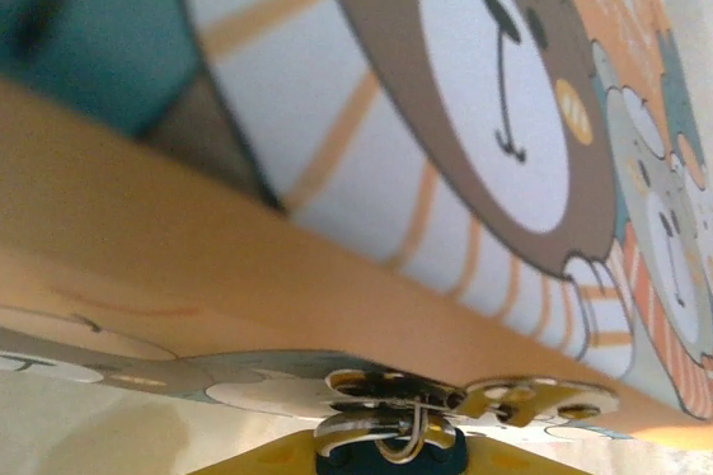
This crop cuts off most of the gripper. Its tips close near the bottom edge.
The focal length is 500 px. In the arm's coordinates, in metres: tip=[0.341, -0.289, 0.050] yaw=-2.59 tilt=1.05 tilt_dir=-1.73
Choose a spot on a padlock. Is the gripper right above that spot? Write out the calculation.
Padlock: pixel (375, 468)
Where the gripper would land: (394, 459)
Gap right in the picture ≈ -0.013 m
Gap up in the picture ≈ 0.001 m
Picture right, in the arm's axes = (cos(yaw), sin(yaw)) = (cos(-2.59), sin(-2.59)) = (-0.852, -0.524)
Picture up, in the arm's axes = (-sin(yaw), cos(yaw)) = (0.524, -0.852)
Move = gap right × picture right + gap up × picture up = -0.013 × (-0.852, -0.524) + 0.001 × (0.524, -0.852) = (0.012, 0.006) m
New position = tip + move = (0.341, -0.289) + (0.012, 0.006) = (0.353, -0.283) m
Length of the move = √(0.012² + 0.006²) = 0.013 m
Lined up (within 0.02 m)? 0.013 < 0.02, so yes
